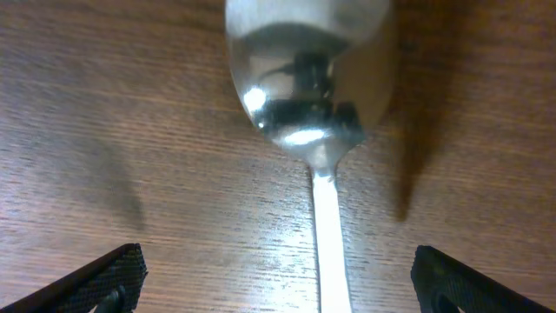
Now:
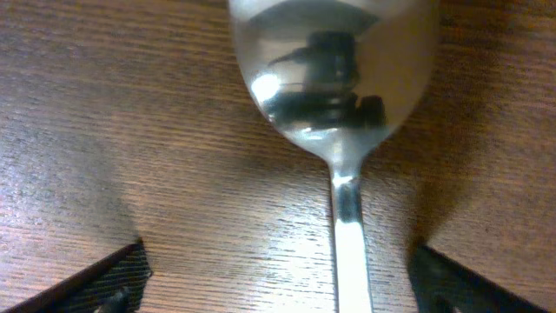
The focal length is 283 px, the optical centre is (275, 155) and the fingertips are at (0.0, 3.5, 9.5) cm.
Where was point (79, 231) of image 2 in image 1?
[88, 225]
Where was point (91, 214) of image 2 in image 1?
[99, 209]
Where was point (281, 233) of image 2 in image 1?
[270, 225]
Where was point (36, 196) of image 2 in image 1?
[49, 193]
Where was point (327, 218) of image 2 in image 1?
[310, 212]
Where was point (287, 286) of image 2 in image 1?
[275, 272]
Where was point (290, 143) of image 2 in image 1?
[277, 147]
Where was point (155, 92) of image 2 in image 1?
[160, 103]
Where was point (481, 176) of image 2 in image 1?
[440, 176]
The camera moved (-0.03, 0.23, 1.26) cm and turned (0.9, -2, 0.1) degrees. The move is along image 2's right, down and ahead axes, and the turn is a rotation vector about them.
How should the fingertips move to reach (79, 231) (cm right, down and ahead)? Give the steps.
Same point in image 1: (88, 225)
Lens distortion: small
With the camera's turn undone = (88, 225) rotated by (-0.9, 2, -0.1) degrees = (101, 228)
Disparity in x = 101 - 79 = 22 px
Pixels from centre = 101 - 275 = -174 px
Depth = (focal length · move right - pixels from centre · move ahead) / disparity = (283 · (-0.03) - (-174) · 1.26) / 22 = (-8.49 - (-219.24)) / 22 = 210.75 / 22 = 9.6 cm
Right of the camera = (x - centre x) · depth / focal length = (79 - 275) · 9.6 / 283 = -6.6 cm
Down from the camera = (y - centre y) · depth / focal length = (231 - 155) · 9.6 / 283 = 2.6 cm
From the fingertips = (right, down, depth) - fingertips = (-6.6, 2.6, 9.6) - (0.0, 3.5, 9.5) = (-6.6, -0.9, 0.1) cm
If I closed now, would that point be between the fingertips? no
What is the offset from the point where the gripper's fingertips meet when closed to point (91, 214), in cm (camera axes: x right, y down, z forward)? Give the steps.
Same point in image 1: (99, 209)
Lens distortion: small
With the camera's turn undone = (99, 209) rotated by (-0.9, 2, -0.1) degrees = (112, 213)
Disparity in x = 112 - 91 = 21 px
Pixels from centre = 112 - 275 = -163 px
Depth = (focal length · move right - pixels from centre · move ahead) / disparity = (283 · (-0.03) - (-163) · 1.26) / 21 = (-8.49 - (-205.38)) / 21 = 196.89 / 21 = 9.4 cm
Right of the camera = (x - centre x) · depth / focal length = (91 - 275) · 9.4 / 283 = -6.1 cm
Down from the camera = (y - centre y) · depth / focal length = (214 - 155) · 9.4 / 283 = 2.0 cm
From the fingertips = (right, down, depth) - fingertips = (-6.1, 2.0, 9.4) - (0.0, 3.5, 9.5) = (-6.1, -1.5, -0.1) cm
If I closed now, would that point be between the fingertips? no
